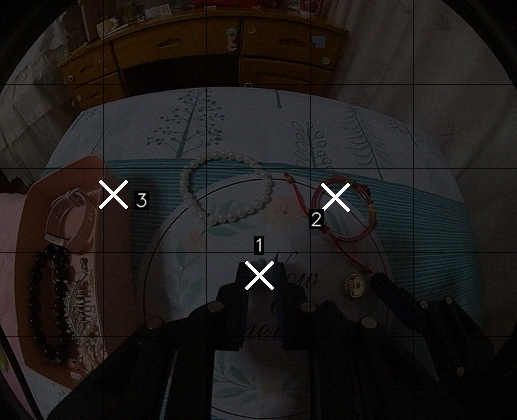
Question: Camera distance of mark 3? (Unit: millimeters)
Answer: 117 millimetres

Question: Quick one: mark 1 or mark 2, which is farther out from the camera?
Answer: Mark 2

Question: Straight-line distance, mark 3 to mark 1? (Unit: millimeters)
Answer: 122 millimetres

